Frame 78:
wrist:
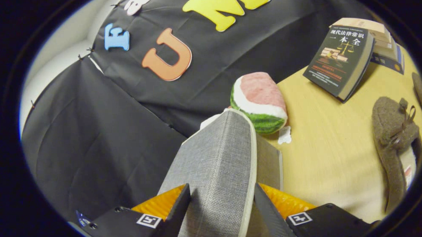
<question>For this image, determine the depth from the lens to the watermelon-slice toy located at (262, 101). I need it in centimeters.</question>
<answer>32.3 cm.</answer>
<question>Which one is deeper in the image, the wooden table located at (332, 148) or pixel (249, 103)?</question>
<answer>Pixel (249, 103).</answer>
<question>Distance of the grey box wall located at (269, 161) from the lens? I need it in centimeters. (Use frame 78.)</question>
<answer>21.9 cm.</answer>
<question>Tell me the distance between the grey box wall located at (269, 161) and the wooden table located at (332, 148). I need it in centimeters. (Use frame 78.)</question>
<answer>13.3 cm.</answer>
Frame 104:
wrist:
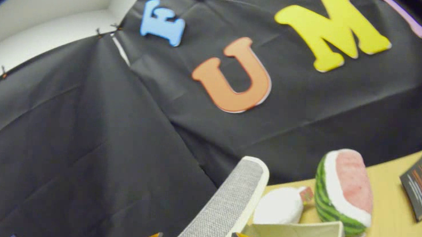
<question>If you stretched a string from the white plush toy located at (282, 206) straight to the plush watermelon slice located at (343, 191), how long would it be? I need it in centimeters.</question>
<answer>17.9 cm.</answer>
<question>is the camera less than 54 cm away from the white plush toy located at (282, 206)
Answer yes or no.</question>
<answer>Yes.</answer>
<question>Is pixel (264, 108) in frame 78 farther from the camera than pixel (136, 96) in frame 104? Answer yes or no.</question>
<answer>No.</answer>
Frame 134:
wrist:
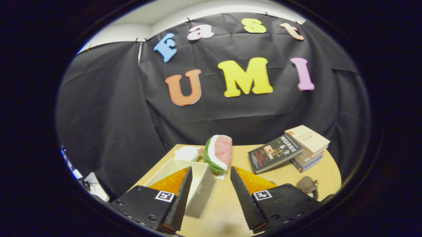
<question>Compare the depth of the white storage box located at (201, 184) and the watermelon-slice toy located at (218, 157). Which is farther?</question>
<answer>The watermelon-slice toy.</answer>
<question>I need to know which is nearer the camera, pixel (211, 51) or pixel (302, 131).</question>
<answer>Pixel (302, 131).</answer>
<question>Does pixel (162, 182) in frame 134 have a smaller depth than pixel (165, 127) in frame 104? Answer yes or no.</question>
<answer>Yes.</answer>
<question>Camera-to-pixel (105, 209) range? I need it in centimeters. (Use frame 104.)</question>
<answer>63.9 cm.</answer>
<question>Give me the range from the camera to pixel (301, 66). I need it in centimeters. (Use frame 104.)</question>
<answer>60.5 cm.</answer>
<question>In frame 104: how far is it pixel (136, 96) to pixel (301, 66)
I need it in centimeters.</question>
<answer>79.7 cm.</answer>
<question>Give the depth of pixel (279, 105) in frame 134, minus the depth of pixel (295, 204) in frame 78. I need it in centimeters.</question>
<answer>59.0 cm.</answer>
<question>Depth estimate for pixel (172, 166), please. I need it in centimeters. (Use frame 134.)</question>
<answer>42.6 cm.</answer>
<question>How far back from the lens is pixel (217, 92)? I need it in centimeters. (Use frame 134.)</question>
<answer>77.0 cm.</answer>
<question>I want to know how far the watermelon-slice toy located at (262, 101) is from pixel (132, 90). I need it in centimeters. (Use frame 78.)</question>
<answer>95.3 cm.</answer>
